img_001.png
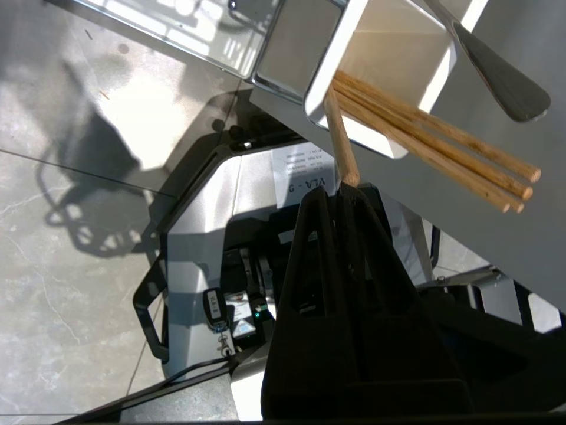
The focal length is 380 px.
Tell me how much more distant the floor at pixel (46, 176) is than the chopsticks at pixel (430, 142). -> About 21.6 inches.
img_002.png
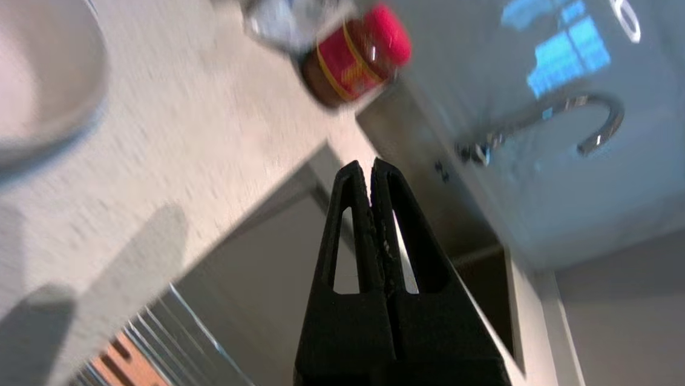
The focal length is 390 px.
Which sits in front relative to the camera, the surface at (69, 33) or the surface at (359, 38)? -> The surface at (69, 33).
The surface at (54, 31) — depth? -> About 8.4 inches.
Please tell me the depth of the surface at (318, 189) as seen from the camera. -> About 19.3 inches.
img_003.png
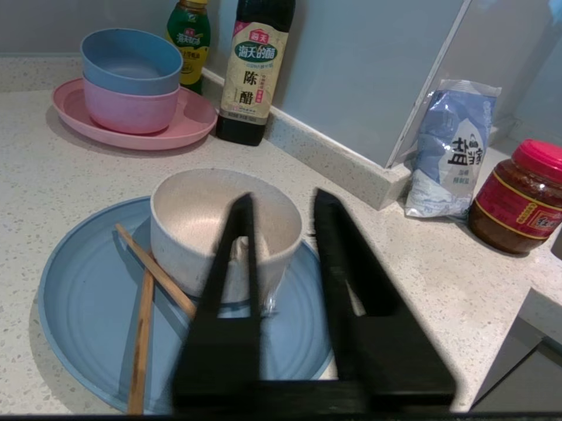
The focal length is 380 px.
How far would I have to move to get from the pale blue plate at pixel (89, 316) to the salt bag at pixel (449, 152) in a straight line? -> About 15.7 inches.
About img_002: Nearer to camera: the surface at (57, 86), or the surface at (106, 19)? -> The surface at (57, 86).
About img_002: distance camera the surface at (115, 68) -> About 11.1 inches.
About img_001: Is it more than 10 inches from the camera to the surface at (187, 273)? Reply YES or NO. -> YES.
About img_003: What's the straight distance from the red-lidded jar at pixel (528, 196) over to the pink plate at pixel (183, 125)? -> About 16.2 inches.
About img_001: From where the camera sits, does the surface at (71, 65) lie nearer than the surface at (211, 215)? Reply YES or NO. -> NO.
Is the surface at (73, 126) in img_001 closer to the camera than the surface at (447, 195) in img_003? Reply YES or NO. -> NO.
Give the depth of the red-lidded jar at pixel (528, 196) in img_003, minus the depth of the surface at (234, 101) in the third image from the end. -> -15.0 inches.
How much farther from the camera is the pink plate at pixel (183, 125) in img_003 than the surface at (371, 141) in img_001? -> 10.8 inches.
